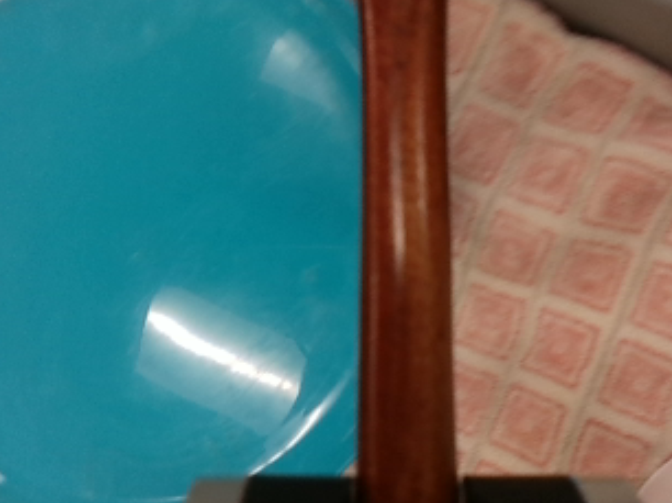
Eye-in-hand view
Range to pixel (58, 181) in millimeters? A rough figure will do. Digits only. 197
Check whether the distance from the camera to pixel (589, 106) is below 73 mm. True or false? False
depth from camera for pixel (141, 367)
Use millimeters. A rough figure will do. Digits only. 196
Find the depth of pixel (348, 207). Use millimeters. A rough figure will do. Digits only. 185
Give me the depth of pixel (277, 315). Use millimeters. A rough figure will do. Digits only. 190
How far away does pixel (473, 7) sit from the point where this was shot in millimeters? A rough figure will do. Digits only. 172
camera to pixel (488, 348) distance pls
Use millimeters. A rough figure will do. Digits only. 183
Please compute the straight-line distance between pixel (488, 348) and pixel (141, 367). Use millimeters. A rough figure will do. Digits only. 99
